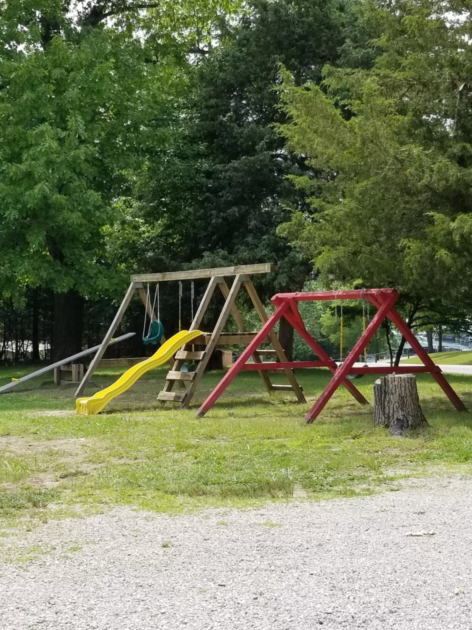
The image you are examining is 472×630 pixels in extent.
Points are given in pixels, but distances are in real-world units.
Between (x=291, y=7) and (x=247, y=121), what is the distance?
3.84 metres

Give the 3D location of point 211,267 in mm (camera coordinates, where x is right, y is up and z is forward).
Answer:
(-667, 1319, 19375)

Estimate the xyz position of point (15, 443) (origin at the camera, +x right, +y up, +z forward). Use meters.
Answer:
(-2.64, -1.54, 8.45)

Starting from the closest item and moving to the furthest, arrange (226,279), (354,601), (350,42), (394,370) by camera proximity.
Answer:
(354,601) < (394,370) < (350,42) < (226,279)

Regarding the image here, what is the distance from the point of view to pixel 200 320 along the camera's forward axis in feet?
42.1

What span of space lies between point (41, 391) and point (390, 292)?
927 centimetres

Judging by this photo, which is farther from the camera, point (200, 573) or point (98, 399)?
point (98, 399)

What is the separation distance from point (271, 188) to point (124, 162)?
4.58m

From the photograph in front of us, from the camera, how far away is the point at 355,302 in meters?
21.0

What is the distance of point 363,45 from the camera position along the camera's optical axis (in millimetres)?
20750

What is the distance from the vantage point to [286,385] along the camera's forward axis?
13.6 meters

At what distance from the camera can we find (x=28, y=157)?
16438mm

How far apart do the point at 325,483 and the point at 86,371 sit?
50.5 ft

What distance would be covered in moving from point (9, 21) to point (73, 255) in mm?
6315

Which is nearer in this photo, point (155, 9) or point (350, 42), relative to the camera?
point (350, 42)

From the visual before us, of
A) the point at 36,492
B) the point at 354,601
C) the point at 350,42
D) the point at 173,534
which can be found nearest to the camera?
the point at 354,601

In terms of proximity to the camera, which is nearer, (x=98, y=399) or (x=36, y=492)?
(x=36, y=492)

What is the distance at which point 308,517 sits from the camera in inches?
190

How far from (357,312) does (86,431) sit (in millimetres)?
11080

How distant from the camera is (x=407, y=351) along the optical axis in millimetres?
64625

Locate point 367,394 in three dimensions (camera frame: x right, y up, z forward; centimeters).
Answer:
(266, -162, 1427)

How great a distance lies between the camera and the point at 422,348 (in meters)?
11.1

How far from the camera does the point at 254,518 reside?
4.85m
